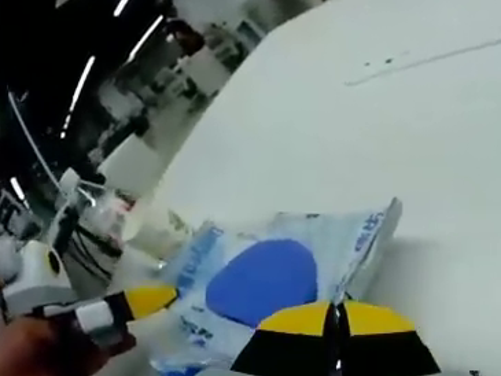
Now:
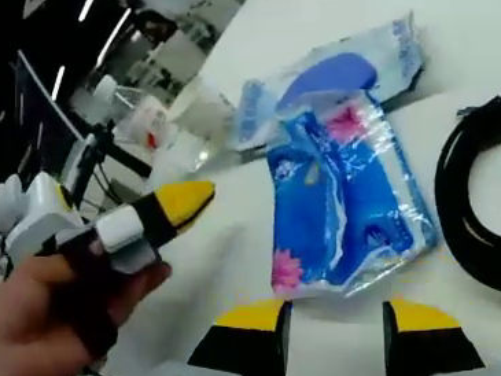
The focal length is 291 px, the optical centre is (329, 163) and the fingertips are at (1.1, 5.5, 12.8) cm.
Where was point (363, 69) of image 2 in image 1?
[306, 277]
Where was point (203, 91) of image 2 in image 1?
[153, 214]
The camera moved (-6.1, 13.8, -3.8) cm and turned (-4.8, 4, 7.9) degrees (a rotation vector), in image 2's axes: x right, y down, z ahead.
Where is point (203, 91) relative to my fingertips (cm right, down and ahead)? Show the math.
In image 1: (153, 214)
Lens distortion: too large to triangulate
Estimated depth ≈ 28.2 cm
Right of the camera ≈ -13.4 cm
Down from the camera ≈ -7.7 cm
From the fingertips = (right, down, depth) - fingertips = (-13.4, -7.7, 28.2) - (1.1, 5.5, 12.8) = (-14.5, -13.2, 15.4) cm
Is that point where the fingertips would close? no
